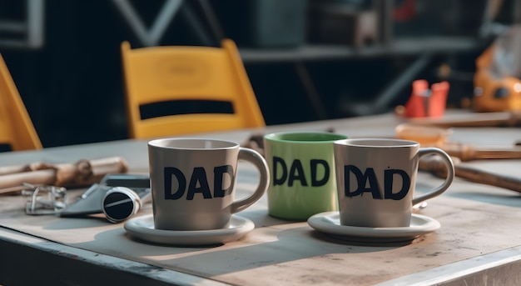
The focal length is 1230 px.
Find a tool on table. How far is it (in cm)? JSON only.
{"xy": [112, 198], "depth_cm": 130.5}
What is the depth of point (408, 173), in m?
1.214
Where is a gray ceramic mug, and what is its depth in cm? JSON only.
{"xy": [199, 182], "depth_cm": 119.4}
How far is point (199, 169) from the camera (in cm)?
119.0
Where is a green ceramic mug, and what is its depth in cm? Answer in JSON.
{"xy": [301, 173], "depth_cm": 132.3}
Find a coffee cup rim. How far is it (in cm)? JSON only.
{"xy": [192, 143], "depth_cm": 126.9}
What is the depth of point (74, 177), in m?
1.507
